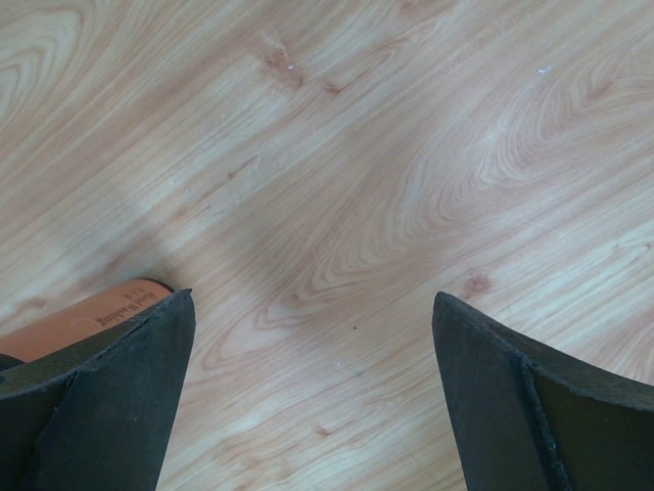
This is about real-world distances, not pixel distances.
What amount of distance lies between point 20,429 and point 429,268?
0.23 m

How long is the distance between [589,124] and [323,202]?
0.16 metres

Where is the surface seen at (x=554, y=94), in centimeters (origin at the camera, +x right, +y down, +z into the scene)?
(12.7, -8.4, 24.9)

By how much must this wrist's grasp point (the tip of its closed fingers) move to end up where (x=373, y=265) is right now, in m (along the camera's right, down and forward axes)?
(0.032, -0.007, 0.114)

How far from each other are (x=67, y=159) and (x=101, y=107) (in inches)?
1.47

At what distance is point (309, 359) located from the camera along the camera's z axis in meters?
0.27

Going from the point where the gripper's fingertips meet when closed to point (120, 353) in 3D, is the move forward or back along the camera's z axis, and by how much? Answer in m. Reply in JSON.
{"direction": "back", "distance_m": 0.058}

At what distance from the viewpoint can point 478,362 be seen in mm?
109

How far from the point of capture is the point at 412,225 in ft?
0.85

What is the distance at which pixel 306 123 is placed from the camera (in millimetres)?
254

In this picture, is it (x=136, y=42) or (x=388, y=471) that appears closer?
(x=136, y=42)

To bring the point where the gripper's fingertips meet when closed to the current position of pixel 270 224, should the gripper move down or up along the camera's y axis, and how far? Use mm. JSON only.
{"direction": "up", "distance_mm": 31}

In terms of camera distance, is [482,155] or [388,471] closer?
[482,155]

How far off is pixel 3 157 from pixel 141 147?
8.7cm

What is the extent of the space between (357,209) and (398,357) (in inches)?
3.69

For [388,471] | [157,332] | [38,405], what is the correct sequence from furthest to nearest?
[388,471] > [157,332] > [38,405]

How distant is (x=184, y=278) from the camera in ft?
0.88

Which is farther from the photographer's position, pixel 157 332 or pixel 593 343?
pixel 593 343

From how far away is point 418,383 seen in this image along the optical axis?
0.27 metres

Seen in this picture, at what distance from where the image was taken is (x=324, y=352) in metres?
0.27

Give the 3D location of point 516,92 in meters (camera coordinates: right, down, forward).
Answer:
(0.106, -0.086, 0.250)

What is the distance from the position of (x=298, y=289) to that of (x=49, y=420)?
202 mm

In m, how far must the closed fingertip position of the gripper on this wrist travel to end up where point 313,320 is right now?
0.12

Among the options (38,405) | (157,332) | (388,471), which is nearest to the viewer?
(38,405)

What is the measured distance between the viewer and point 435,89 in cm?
25.1

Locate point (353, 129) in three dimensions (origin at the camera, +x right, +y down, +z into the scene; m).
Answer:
(0.015, -0.066, 0.254)

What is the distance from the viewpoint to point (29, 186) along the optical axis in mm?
263
